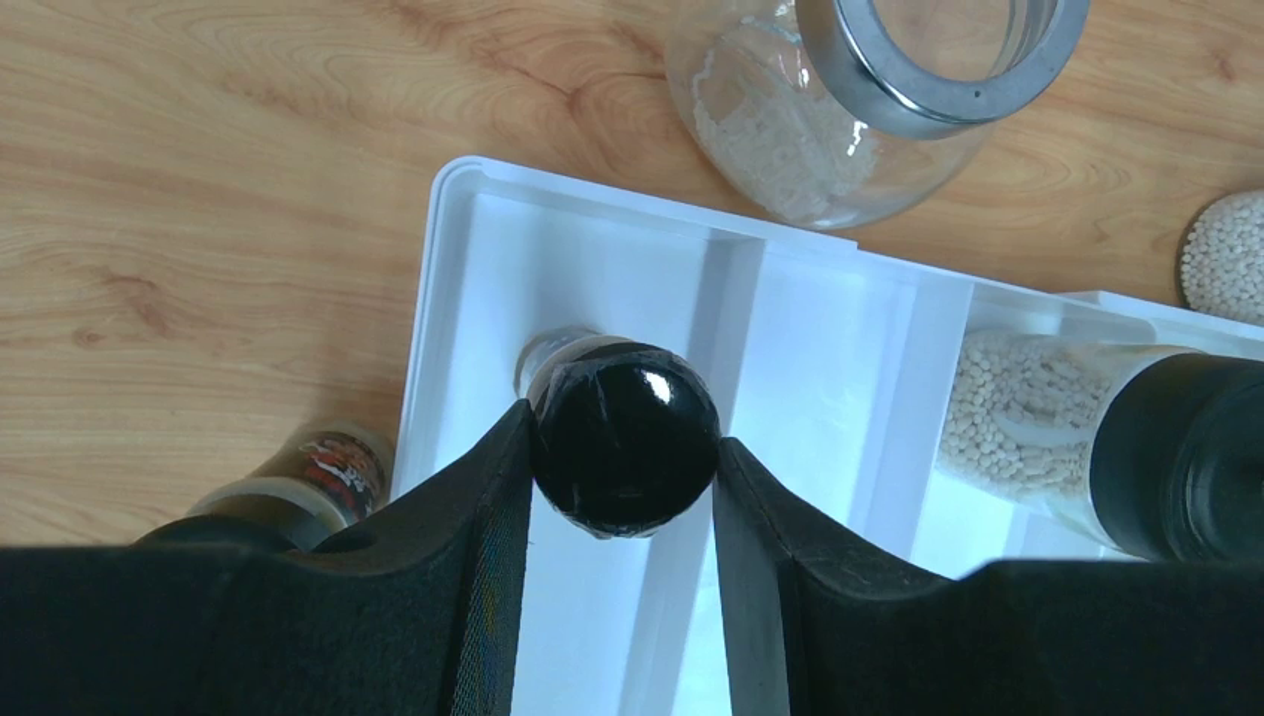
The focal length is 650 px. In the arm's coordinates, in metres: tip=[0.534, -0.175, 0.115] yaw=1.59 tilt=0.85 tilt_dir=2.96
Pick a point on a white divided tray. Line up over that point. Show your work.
White divided tray: at (819, 327)
Where the gripper would land: (640, 444)
Error right in the picture ≈ 0.090 m
Error up in the picture ≈ 0.029 m
Picture right, in the arm's axes = (cos(yaw), sin(yaw)) = (cos(1.59), sin(1.59)) = (-0.019, 1.000)
Picture up, in the arm's axes = (-sin(yaw), cos(yaw)) = (-1.000, -0.019)
Move = error right × picture right + error up × picture up = 0.090 × (-0.019, 1.000) + 0.029 × (-1.000, -0.019) = (-0.031, 0.089) m
Target = tip + move = (0.534, -0.175) + (-0.031, 0.089) = (0.503, -0.086) m
Distance to move = √((-0.031)² + 0.089²) = 0.094 m
Lined up already (within 0.02 m)? 0.094 ≥ 0.02, so no
